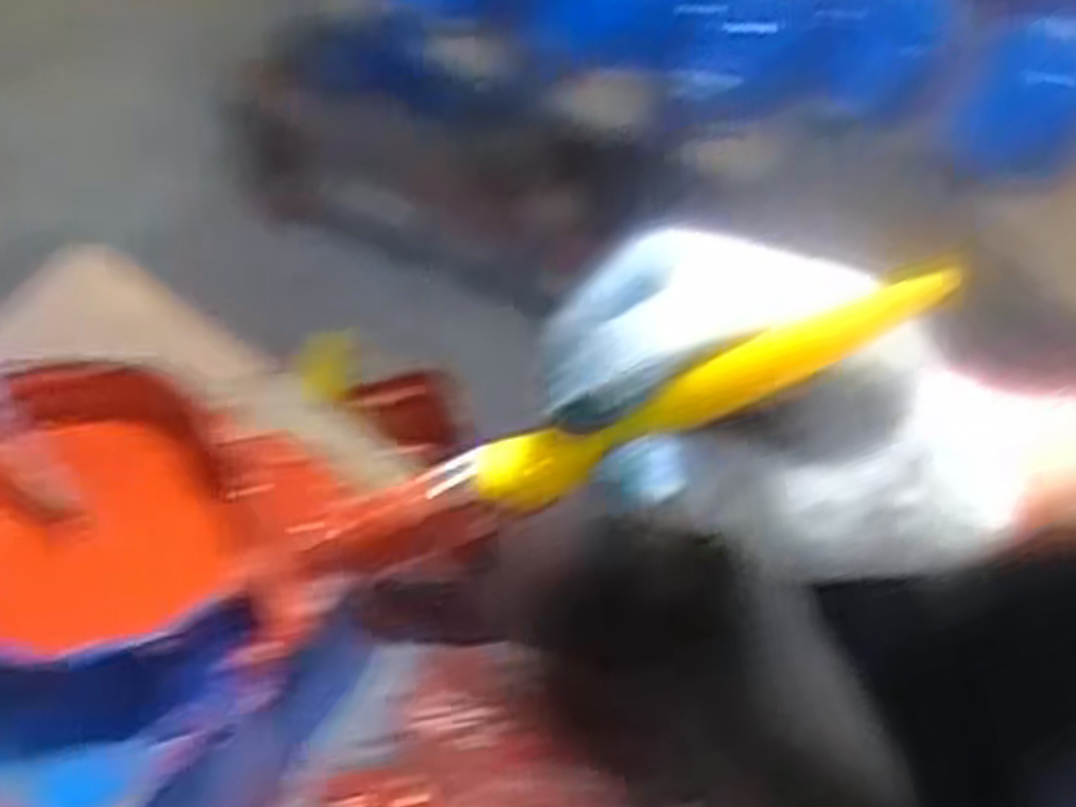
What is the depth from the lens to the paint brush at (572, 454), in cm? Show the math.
Edge pixels: (303, 575), (953, 266)
True span across the view ≈ 17.6 cm
Apparent span = √((953 - 303)² + (575 - 266)²) = 720 px
Focal length ≈ 1300 px
Distance from the camera = focal length × true span / apparent span = 1300 × 17.6 / 720 = 31.8 cm
